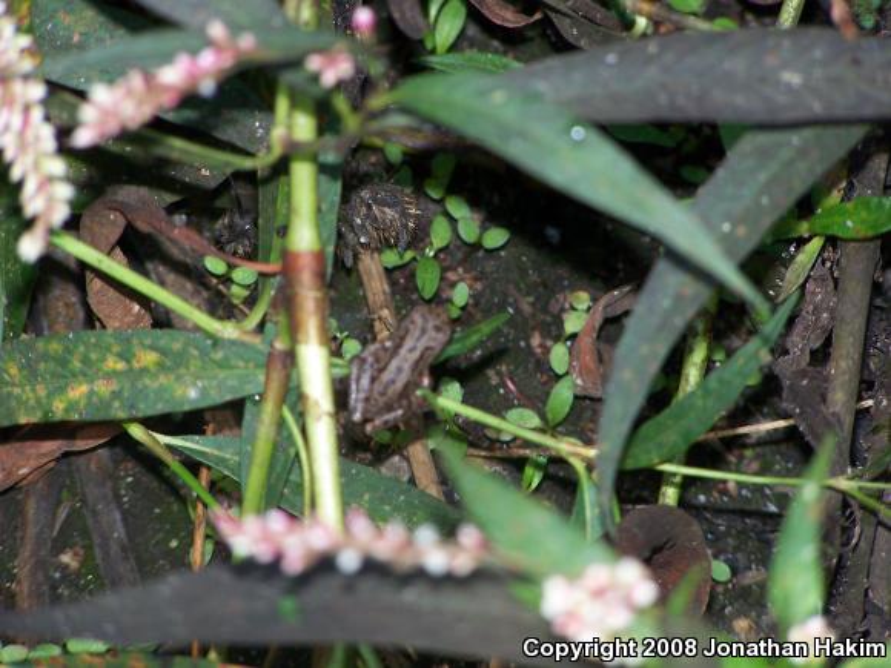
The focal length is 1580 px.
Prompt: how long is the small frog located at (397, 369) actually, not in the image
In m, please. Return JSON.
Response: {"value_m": 0.023}

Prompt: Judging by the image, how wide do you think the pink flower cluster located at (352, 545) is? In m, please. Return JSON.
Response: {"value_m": 0.008}

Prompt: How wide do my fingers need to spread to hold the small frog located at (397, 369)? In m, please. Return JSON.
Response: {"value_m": 0.012}

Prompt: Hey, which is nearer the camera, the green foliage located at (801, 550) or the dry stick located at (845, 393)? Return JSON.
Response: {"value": "green foliage"}

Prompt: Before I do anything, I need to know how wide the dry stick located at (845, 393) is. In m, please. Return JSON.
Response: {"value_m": 0.005}

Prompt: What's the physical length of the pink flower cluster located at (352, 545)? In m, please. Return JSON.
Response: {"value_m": 0.035}

